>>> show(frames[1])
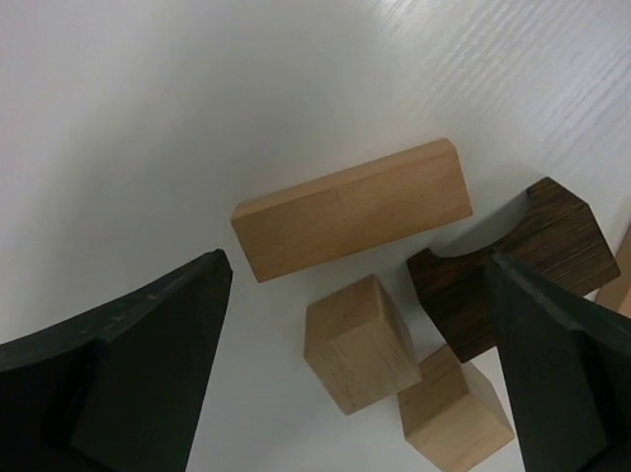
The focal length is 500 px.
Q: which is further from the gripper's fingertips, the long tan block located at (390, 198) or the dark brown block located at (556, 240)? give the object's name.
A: dark brown block
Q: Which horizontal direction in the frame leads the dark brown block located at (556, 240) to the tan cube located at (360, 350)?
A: left
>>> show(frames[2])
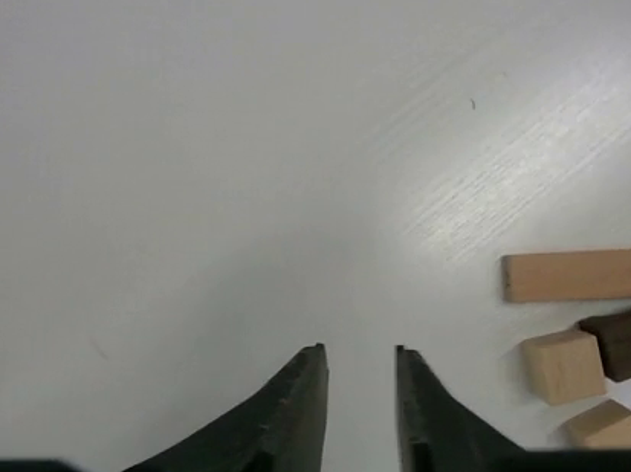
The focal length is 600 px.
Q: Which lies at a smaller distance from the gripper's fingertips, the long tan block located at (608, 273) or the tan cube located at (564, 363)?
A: tan cube
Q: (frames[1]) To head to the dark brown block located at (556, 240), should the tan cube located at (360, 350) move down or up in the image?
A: up
